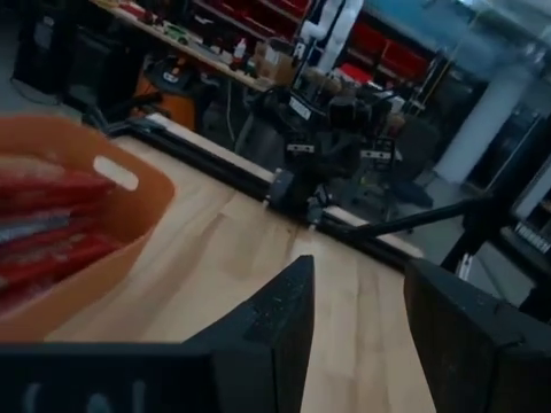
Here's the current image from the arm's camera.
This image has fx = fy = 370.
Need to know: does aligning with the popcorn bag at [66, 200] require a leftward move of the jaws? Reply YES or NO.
YES
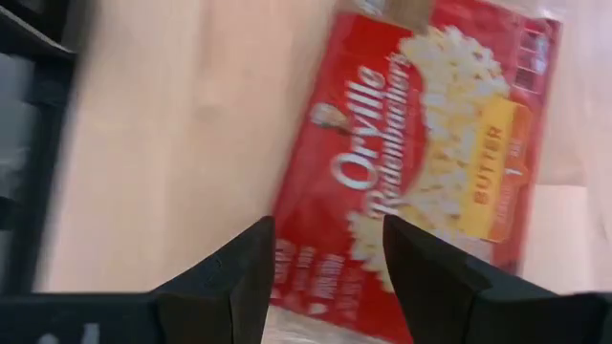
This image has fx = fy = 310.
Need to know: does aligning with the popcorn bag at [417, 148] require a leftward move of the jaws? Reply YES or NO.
NO
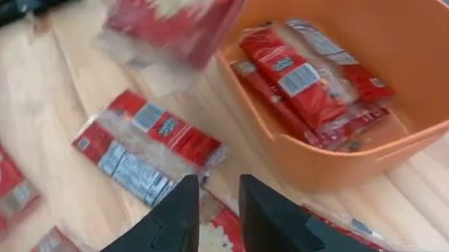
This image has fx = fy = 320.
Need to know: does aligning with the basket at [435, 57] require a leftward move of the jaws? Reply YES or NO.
NO
